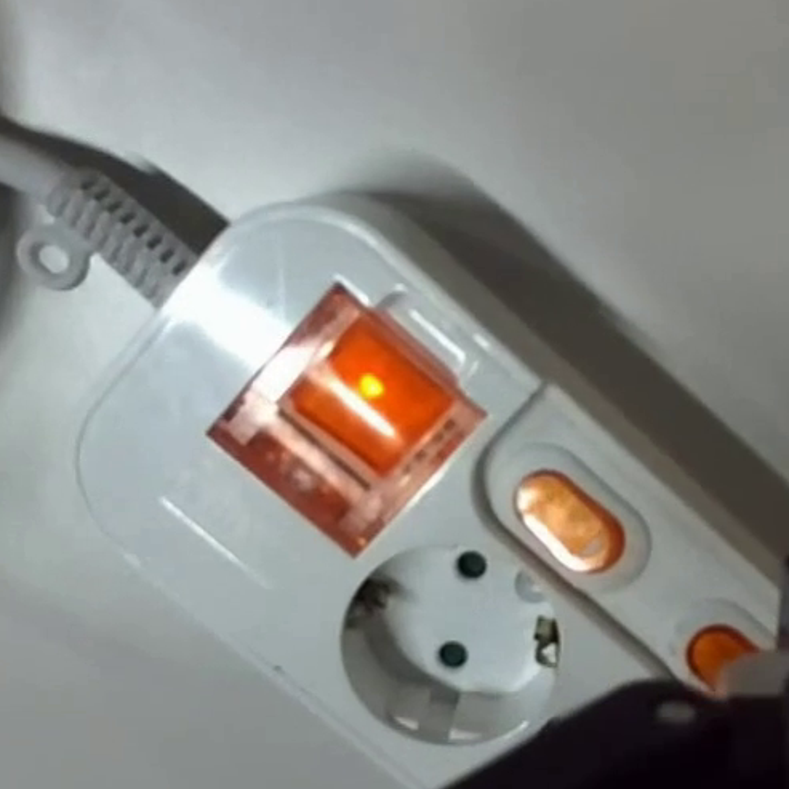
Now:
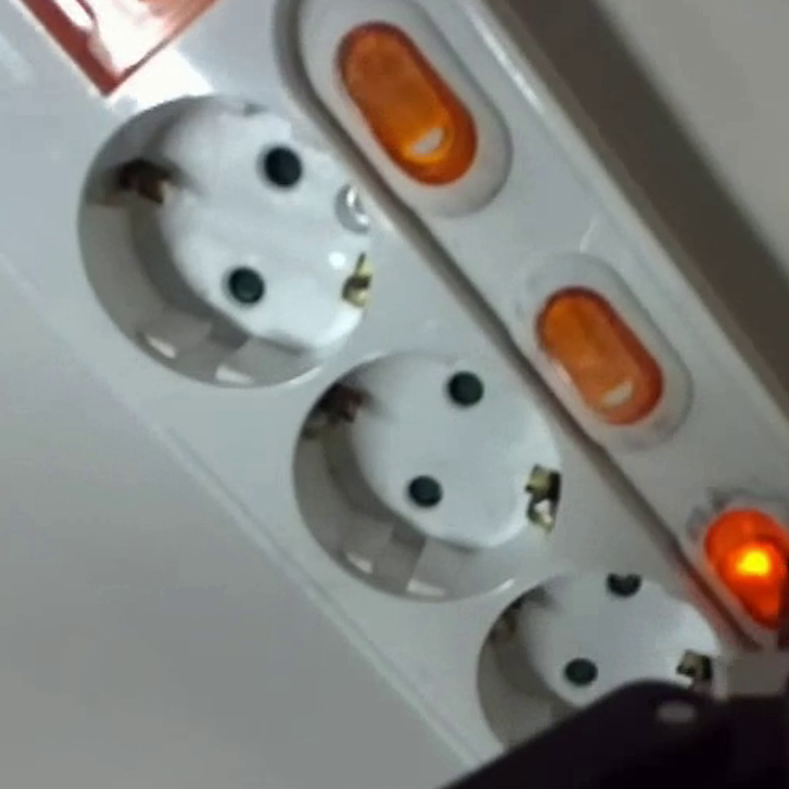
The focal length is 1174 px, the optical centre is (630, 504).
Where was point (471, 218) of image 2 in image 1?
[625, 588]
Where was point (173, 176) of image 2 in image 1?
[391, 587]
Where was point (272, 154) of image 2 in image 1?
[463, 557]
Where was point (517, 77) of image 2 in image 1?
[648, 487]
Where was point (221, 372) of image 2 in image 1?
[452, 733]
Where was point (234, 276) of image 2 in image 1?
[443, 649]
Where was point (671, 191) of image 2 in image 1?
[761, 517]
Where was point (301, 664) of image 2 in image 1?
out of view
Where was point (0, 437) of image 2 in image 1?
[253, 783]
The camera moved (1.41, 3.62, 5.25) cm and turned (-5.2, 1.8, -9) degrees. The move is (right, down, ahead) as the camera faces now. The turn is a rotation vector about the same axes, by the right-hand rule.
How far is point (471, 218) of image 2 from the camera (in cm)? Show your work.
Same point in image 1: (625, 588)
Lens distortion: small
With the camera's turn undone = (625, 588) rotated by (5.2, -1.8, 9) degrees = (584, 477)
Shift in y = 477 - 218 = 259 px
Pixels from centre = 477 - 504 = -27 px
Depth = (focal length × move down - pixels from centre × move ahead) / shift = (1174 × 3.62 - (-27) × 5.25) / 259 = (4249.88 - (-141.75)) / 259 = 4391.63 / 259 = 17.0 cm
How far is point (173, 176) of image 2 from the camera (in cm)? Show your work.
Same point in image 1: (391, 587)
Lens distortion: small
With the camera's turn undone = (391, 587) rotated by (5.2, -1.8, 9) degrees = (351, 439)
Shift in y = 439 - 176 = 263 px
Pixels from centre = 439 - 504 = -65 px
Depth = (focal length × move down - pixels from centre × move ahead) / shift = (1174 × 3.62 - (-65) × 5.25) / 263 = (4249.88 - (-341.25)) / 263 = 4591.13 / 263 = 17.5 cm
